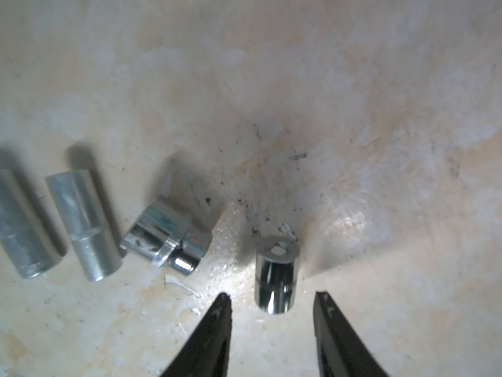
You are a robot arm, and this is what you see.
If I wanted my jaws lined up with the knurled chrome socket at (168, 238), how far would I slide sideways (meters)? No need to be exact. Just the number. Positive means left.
0.04

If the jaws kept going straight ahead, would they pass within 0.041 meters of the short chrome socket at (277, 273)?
yes

